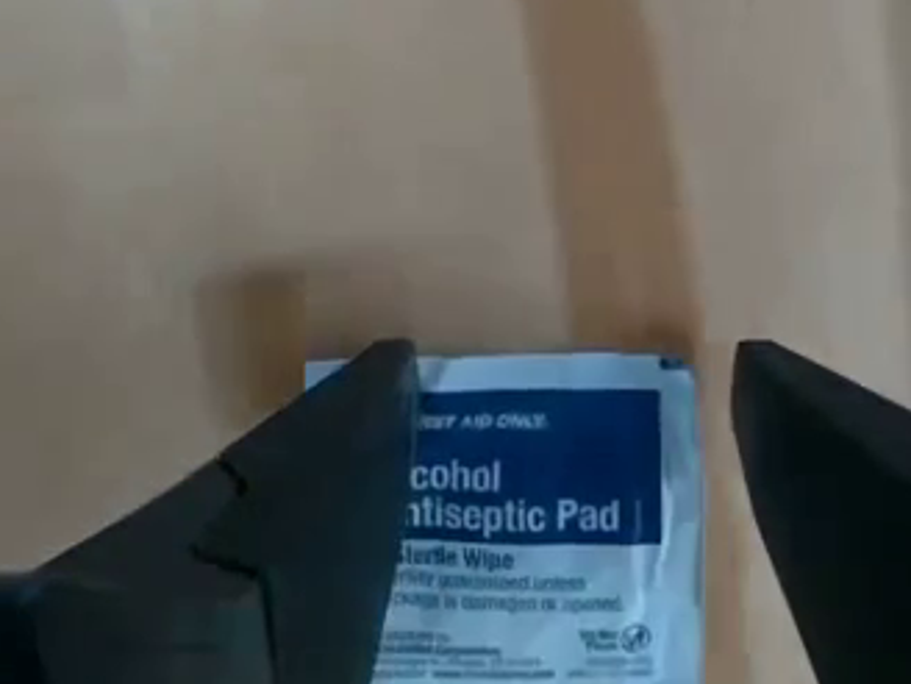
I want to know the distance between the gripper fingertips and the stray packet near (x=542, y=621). around 2.9cm
